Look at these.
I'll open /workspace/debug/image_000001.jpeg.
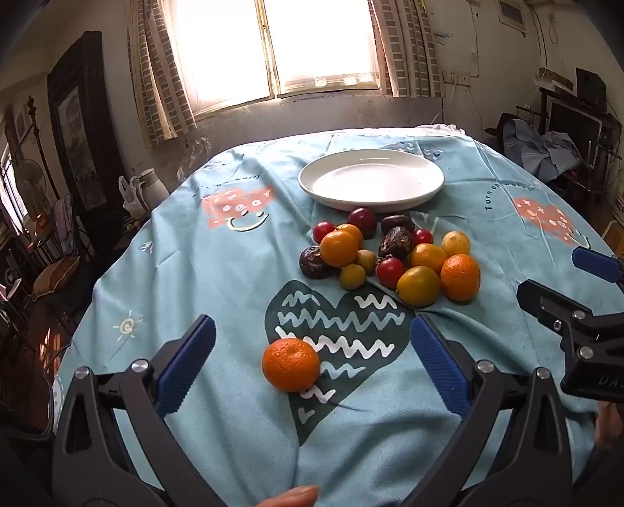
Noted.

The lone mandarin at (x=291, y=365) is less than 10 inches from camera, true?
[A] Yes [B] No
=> [A]
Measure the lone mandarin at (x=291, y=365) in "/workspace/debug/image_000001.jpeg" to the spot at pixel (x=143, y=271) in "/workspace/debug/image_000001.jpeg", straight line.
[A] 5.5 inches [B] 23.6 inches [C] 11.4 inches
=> [C]
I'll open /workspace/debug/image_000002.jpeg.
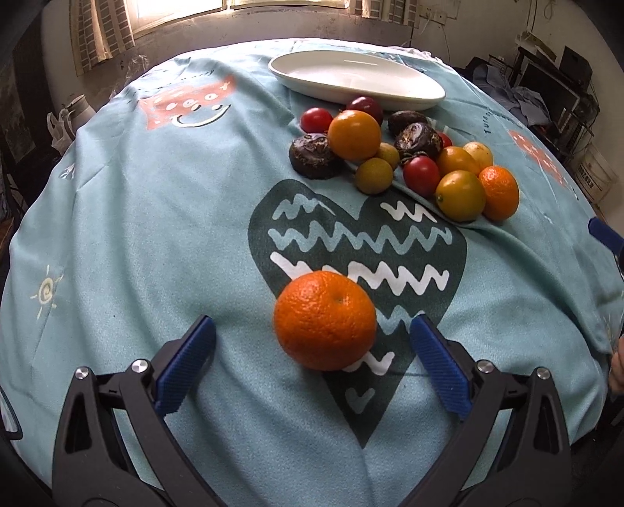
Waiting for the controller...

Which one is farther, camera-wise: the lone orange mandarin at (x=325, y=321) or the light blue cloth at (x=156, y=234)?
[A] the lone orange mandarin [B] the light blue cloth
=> [B]
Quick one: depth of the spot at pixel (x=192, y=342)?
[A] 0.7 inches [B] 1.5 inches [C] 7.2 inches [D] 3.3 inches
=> [D]
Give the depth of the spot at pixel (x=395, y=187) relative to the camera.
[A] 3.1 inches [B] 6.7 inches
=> [B]
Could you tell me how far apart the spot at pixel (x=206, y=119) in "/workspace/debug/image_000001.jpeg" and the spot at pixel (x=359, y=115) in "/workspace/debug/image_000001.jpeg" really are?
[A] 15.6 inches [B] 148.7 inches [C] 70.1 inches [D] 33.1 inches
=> [D]
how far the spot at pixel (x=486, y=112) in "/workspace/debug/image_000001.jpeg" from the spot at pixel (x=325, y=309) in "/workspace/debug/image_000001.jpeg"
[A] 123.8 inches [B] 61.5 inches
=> [B]
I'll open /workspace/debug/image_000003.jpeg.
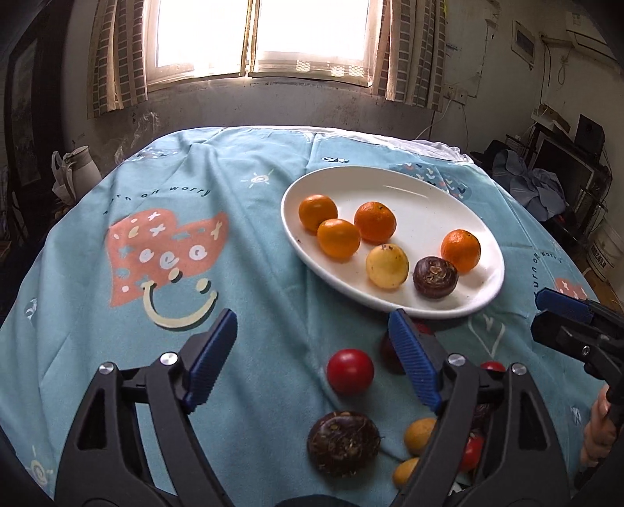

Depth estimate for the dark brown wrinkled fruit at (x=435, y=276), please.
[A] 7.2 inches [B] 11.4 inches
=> [A]
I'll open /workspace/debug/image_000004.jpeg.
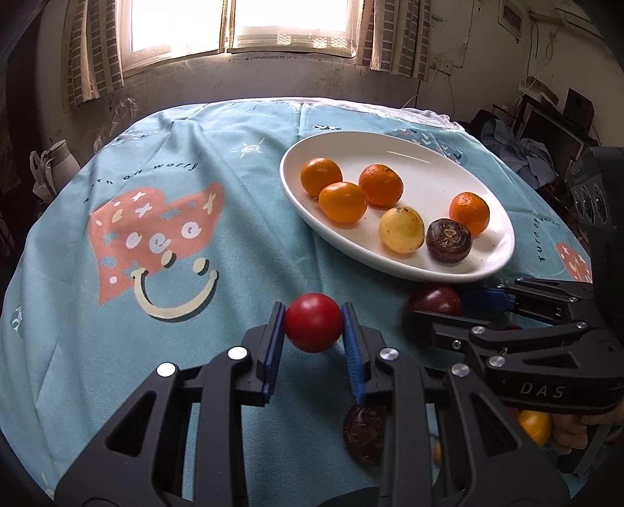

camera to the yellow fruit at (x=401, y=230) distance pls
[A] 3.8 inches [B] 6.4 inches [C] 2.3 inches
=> [B]
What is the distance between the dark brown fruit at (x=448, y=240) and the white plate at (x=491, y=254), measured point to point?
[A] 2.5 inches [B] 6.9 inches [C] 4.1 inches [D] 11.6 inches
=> [A]
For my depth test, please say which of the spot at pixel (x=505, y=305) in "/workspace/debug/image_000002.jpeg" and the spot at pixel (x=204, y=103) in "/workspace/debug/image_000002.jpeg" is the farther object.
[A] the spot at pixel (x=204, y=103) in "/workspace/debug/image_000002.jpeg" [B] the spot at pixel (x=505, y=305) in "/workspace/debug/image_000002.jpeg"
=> [A]
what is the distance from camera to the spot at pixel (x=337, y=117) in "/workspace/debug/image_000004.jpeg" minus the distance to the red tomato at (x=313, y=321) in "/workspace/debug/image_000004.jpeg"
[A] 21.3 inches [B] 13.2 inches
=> [B]
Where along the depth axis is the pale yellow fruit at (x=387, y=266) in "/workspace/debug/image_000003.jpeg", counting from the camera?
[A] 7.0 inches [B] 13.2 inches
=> [A]
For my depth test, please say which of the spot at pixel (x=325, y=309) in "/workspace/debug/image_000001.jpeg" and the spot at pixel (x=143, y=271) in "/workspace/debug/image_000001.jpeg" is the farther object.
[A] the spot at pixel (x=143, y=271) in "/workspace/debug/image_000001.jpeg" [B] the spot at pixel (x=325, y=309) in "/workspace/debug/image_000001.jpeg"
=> [A]
